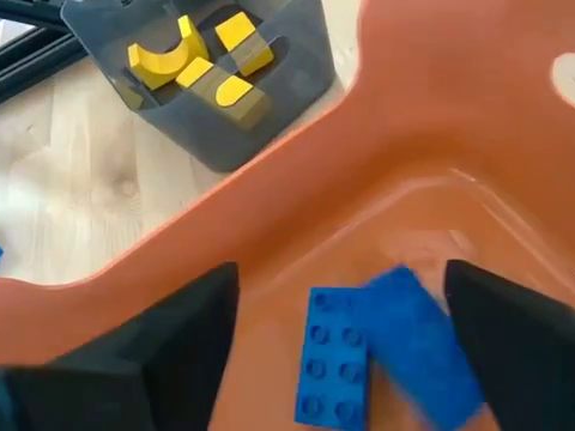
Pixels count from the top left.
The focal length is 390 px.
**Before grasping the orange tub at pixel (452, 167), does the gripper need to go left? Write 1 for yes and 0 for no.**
0

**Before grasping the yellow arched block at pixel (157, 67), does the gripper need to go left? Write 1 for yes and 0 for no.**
1

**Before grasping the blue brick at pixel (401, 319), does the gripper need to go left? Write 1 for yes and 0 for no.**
0

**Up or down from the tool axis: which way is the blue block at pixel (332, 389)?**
down

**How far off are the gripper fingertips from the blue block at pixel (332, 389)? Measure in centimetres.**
8.4

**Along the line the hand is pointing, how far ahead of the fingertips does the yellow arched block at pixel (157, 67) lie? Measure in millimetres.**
259

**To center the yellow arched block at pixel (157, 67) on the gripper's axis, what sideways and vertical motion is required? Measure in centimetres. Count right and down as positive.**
(-14.6, -5.7)

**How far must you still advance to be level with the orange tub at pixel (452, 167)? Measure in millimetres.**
112

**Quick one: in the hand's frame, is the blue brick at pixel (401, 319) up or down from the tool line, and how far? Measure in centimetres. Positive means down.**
4.5

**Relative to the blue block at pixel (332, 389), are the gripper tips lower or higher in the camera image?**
higher

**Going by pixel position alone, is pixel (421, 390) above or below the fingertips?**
below

